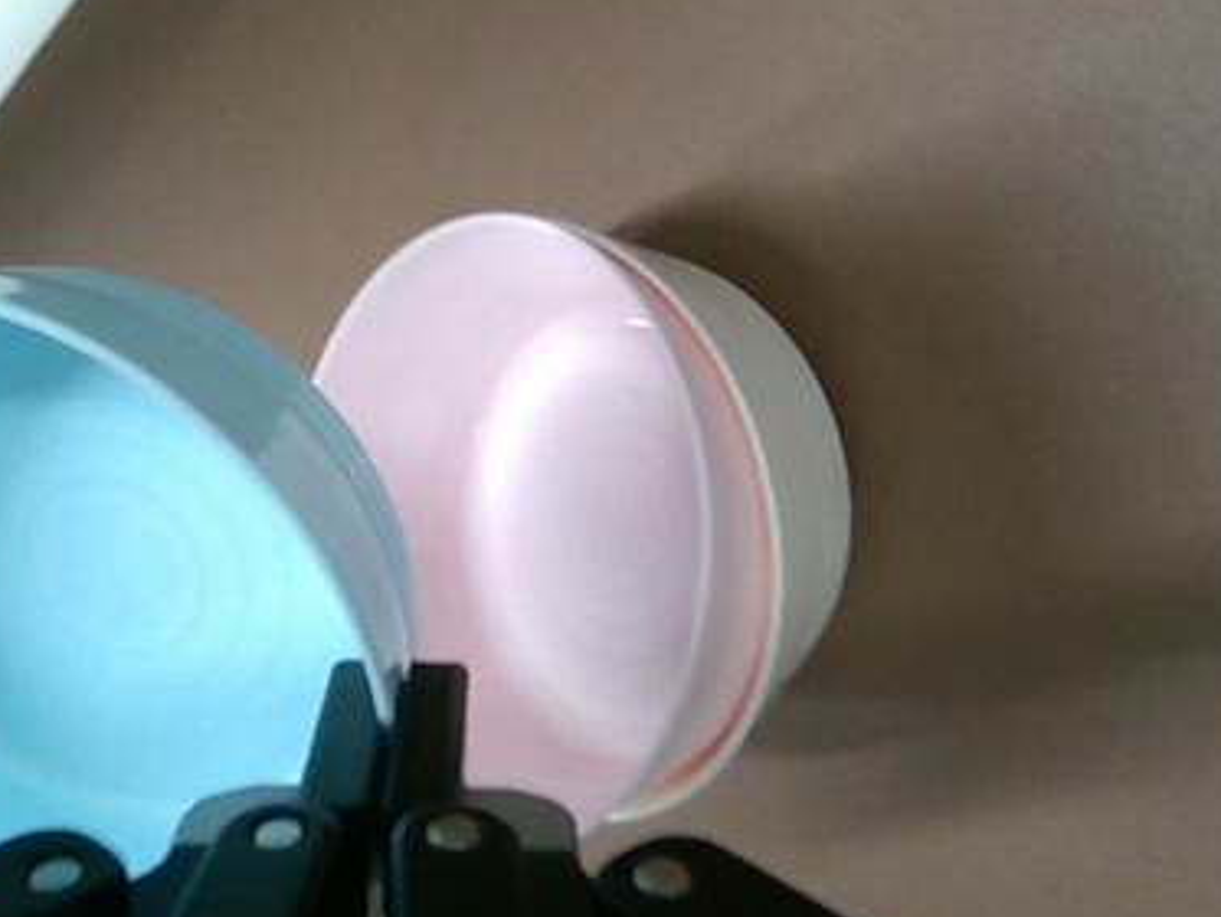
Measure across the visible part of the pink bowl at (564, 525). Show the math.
Actual size ~ 11.0 cm
Opposite edges: (501, 214), (722, 771)
Size in the image = sqrt((722 - 501)**2 + (771 - 214)**2) = 599 px
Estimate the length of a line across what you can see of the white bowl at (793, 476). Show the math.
Actual size ~ 10.9 cm
Opposite edges: (500, 214), (724, 767)
Size in the image = sqrt((724 - 500)**2 + (767 - 214)**2) = 597 px
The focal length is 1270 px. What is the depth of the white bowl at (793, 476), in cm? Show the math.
Distance from the camera = focal length * actual size / size in the image = 1270 * 10.9 / 597 = 23.2 cm
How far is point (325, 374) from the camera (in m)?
0.272
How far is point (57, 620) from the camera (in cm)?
19.4
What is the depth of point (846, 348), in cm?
25.1
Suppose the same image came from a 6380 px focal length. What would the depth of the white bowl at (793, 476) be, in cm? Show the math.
Distance from the camera = focal length * actual size / size in the image = 6380 * 10.9 / 597 = 116.5 cm
